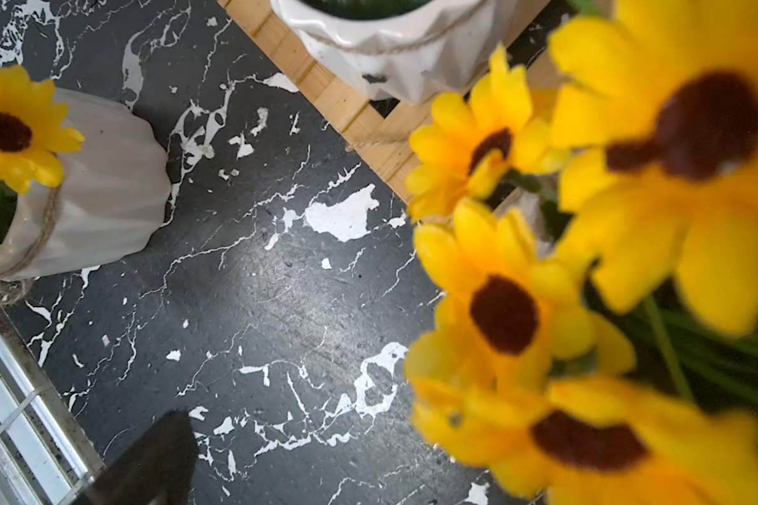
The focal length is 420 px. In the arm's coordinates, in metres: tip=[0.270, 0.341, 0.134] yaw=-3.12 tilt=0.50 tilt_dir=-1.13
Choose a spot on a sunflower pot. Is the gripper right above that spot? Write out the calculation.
Sunflower pot: at (414, 55)
Spot straight below the gripper: (429, 297)
Error right in the image ≈ 0.004 m
Error up in the image ≈ 0.088 m
Image right, in the arm's axes = (cos(yaw), sin(yaw)) = (cos(-3.12), sin(-3.12)) = (-1.000, -0.022)
Image up, in the arm's axes = (-sin(yaw), cos(yaw)) = (0.022, -1.000)
Move = error right × image right + error up × image up = 0.004 × (-1.000, -0.022) + 0.088 × (0.022, -1.000) = (-0.002, -0.088) m
Target = tip + move = (0.270, 0.341) + (-0.002, -0.088) = (0.268, 0.253) m
Length of the move = √((-0.002)² + (-0.088)²) = 0.088 m
Lined up (within 0.02 m)? 0.088 ≥ 0.02, so no
